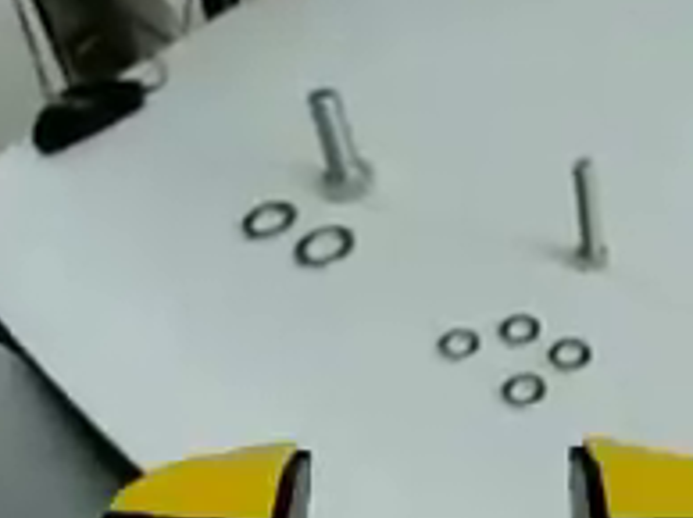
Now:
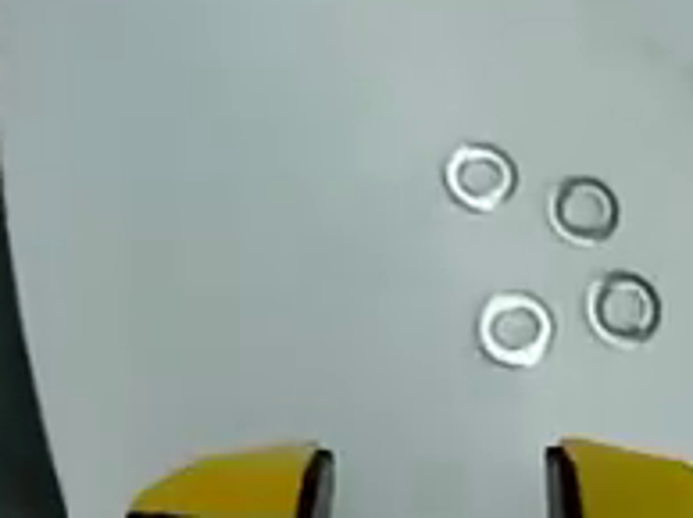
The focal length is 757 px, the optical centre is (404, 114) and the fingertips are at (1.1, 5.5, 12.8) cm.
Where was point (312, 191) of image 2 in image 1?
[369, 398]
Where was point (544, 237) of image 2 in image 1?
[506, 350]
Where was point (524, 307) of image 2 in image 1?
[517, 383]
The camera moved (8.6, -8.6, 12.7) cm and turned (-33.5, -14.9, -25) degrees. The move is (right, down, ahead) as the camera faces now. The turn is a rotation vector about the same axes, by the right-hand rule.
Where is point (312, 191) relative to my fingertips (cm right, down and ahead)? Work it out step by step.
In image 1: (369, 398)
Lens distortion: large, but it has little effect on this depth
With the camera's turn undone = (369, 398) rotated by (33.5, 14.9, 25) degrees = (547, -44)
Shift in x = 547 - 312 = 235 px
Pixels from centre = 547 - 404 = 143 px
Depth = (focal length * move right - pixels from centre * move ahead) / shift = (757 * 8.6 - 143 * 12.7) / 235 = (6510.2 - 1816.1) / 235 = 4694.1 / 235 = 20.0 cm
Right of the camera = (x - centre x) * depth / focal length = (312 - 404) * 20.0 / 757 = -2.4 cm
Down from the camera = (y - centre y) * depth / focal length = (191 - 114) * 20.0 / 757 = 2.0 cm
Offset = (right, down, depth) - fingertips = (-2.4, 2.0, 20.0) - (1.1, 5.5, 12.8) = (-3.5, -3.5, 7.2) cm
Is that point where the fingertips would close? no
